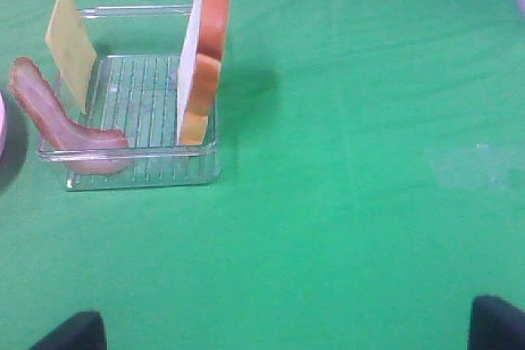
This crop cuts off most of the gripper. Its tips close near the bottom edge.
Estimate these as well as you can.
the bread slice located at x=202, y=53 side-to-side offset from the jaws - left 4.8cm
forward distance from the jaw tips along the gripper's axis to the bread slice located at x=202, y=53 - 31.1cm
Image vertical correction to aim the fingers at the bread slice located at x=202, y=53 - up
